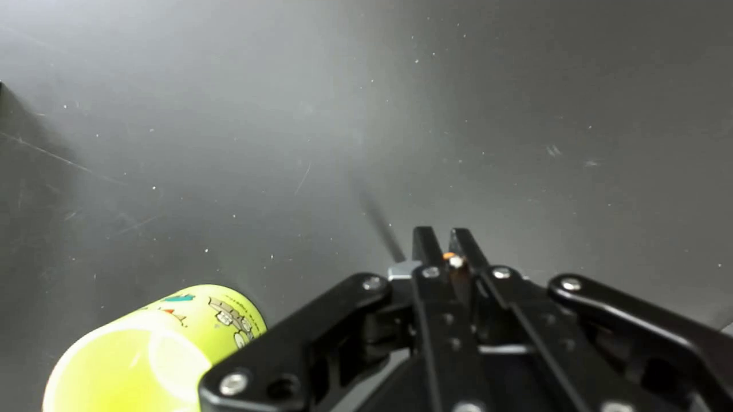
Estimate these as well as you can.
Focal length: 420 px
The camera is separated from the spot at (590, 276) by 299 millimeters.
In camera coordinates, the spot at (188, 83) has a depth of 291 millimeters.
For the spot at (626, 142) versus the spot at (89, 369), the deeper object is the spot at (626, 142).
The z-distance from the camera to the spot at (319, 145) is 293 millimeters.
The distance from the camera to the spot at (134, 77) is 290 millimeters.
